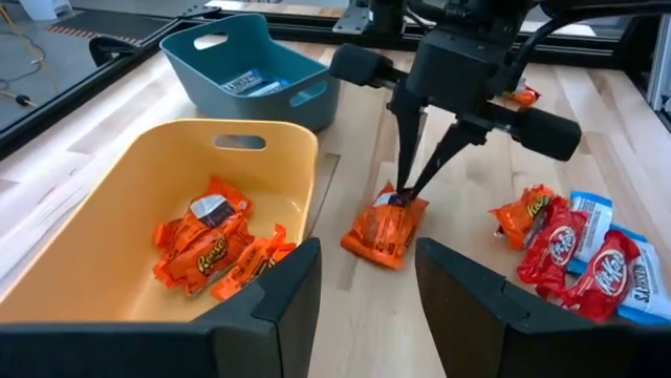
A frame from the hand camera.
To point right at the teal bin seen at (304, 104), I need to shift 46 mm to the left and 21 mm up.
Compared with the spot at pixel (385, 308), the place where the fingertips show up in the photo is higher.
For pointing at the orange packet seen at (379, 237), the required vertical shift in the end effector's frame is down.
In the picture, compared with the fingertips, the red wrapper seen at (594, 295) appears lower.
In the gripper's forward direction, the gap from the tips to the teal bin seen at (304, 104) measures 259 mm.
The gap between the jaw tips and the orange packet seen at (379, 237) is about 167 mm.
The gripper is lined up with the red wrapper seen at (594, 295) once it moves 164 mm to the right and 88 mm down.
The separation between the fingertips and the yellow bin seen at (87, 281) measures 201 mm.
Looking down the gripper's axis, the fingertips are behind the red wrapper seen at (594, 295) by 95 mm.
